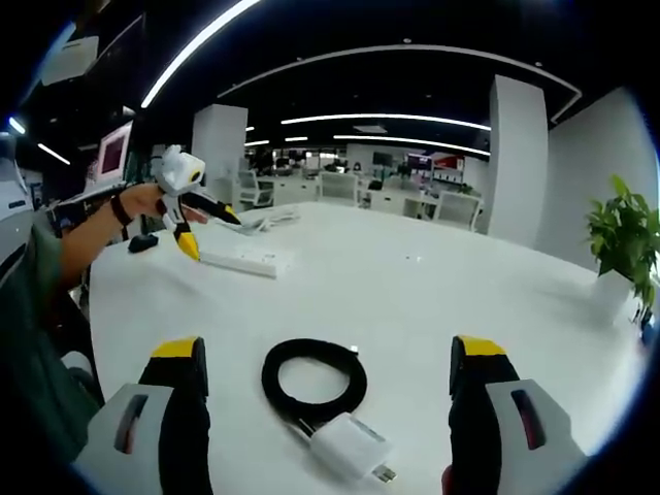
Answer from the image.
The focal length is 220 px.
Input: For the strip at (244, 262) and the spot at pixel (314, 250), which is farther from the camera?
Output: the spot at pixel (314, 250)
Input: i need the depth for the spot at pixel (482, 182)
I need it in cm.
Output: 426.7 cm
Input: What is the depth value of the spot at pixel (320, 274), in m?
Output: 0.417 m
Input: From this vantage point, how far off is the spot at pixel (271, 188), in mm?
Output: 3295 mm
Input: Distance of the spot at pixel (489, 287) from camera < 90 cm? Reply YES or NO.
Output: YES
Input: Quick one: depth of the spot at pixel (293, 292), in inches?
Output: 13.8 in
